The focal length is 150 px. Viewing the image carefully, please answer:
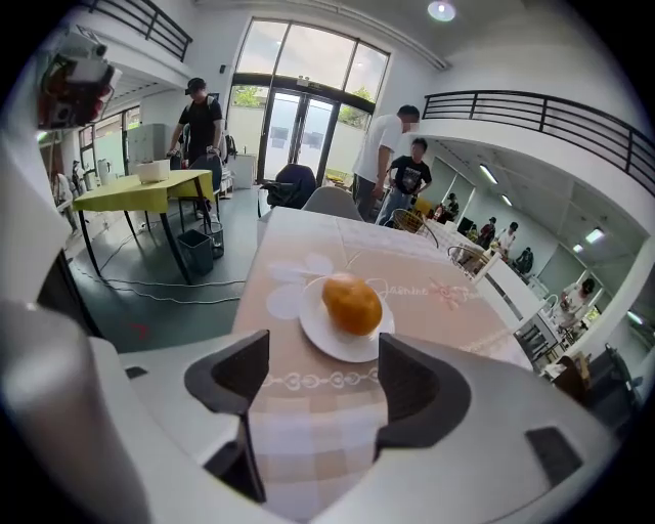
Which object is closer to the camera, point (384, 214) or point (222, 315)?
point (222, 315)

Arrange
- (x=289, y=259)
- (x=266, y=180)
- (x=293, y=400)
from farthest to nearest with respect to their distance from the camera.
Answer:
(x=266, y=180), (x=289, y=259), (x=293, y=400)

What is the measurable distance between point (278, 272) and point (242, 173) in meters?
3.872

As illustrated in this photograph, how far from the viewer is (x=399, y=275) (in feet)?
1.198

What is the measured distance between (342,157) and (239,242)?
3635 millimetres

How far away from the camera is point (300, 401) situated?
0.129m

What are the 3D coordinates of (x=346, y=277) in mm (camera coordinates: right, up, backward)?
(28, -25, -213)

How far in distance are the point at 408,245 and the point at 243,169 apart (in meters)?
3.850

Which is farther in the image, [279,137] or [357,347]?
[279,137]

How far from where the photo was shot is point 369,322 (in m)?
0.172

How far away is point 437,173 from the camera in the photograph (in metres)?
4.157

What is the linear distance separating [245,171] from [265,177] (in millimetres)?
713

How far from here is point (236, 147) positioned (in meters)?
2.988

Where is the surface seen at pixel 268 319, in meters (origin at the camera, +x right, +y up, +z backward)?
(-0.080, -0.083, -0.198)

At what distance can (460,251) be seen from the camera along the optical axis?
135.2 cm

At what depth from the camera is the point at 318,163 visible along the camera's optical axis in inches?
146.77

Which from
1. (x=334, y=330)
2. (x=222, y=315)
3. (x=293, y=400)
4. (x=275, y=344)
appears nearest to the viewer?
(x=293, y=400)

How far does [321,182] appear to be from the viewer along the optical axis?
13.296 feet

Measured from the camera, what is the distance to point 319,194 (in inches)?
37.08

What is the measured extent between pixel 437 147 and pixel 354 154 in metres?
2.746

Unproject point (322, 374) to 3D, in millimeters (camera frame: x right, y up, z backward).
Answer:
(-4, -136, -159)

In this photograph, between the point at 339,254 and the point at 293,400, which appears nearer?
the point at 293,400

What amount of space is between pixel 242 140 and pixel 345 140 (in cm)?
262.8
